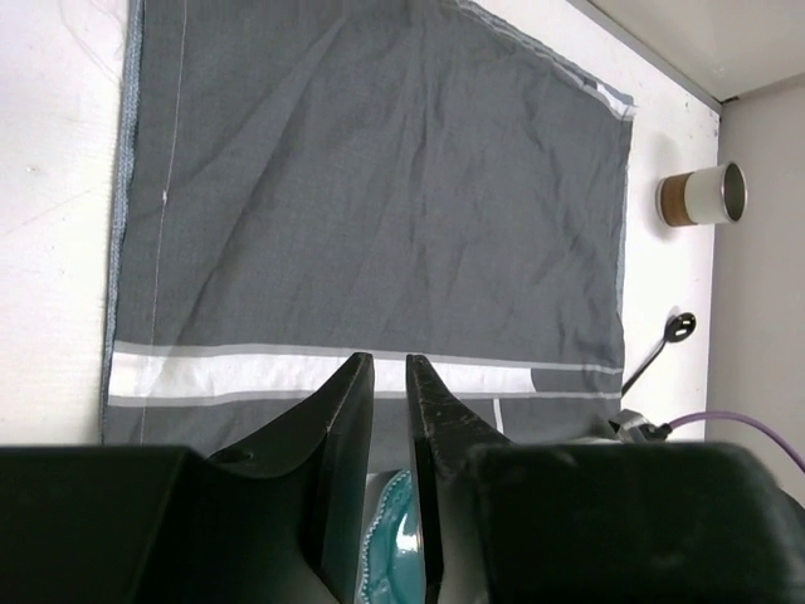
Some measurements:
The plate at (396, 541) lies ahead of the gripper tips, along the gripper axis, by 1.9 cm.
